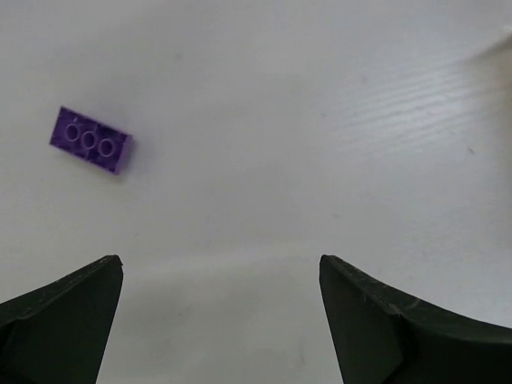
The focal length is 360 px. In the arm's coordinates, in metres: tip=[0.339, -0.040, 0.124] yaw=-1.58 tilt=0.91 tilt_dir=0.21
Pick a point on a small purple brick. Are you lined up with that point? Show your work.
Small purple brick: at (79, 136)
Where the gripper would land if lowered vertically: (265, 245)
Offset right in the picture ≈ -0.135 m
Offset up in the picture ≈ 0.081 m
Picture right, in the arm's axes = (cos(yaw), sin(yaw)) = (cos(-1.58), sin(-1.58)) = (-0.009, -1.000)
Picture up, in the arm's axes = (-sin(yaw), cos(yaw)) = (1.000, -0.009)
Move = offset right * picture right + offset up * picture up = -0.135 * (-0.009, -1.000) + 0.081 * (1.000, -0.009) = (0.082, 0.134) m
New position = tip + move = (0.339, -0.040) + (0.082, 0.134) = (0.421, 0.094) m
Distance to move = sqrt(0.082^2 + 0.134^2) = 0.157 m
Lined up (within 0.02 m)? 0.157 >= 0.02, so no
